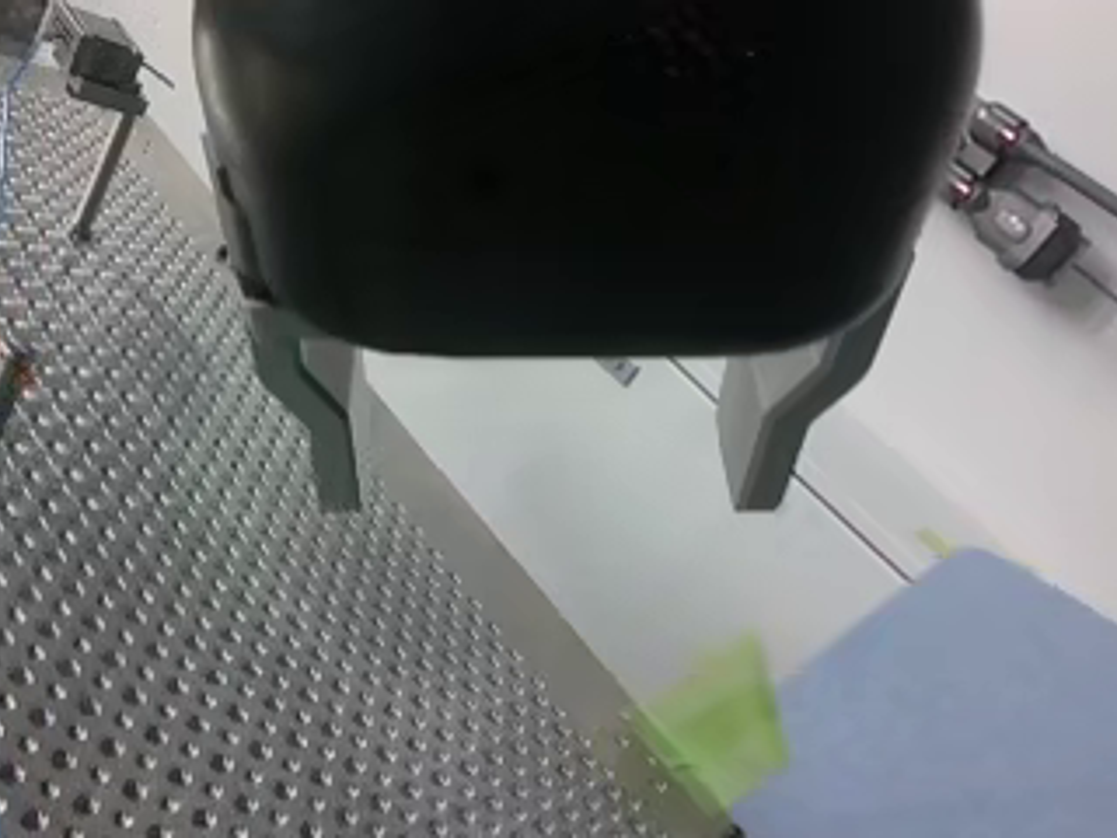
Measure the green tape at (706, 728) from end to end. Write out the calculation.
Actual size ~ 7.3 cm
Endpoints: (670, 769), (773, 691)
Size in the image = sqrt((773 - 670)**2 + (769 - 691)**2) = 129 px
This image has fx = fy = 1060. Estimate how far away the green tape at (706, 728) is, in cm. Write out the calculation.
Depth = focal length * actual size / size in the image = 1060 * 7.3 / 129 = 60.0 cm
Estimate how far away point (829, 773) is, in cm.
77.3
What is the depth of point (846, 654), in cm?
86.4
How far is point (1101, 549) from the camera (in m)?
1.00
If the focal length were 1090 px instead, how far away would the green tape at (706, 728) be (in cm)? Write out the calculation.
Depth = focal length * actual size / size in the image = 1090 * 7.3 / 129 = 61.7 cm
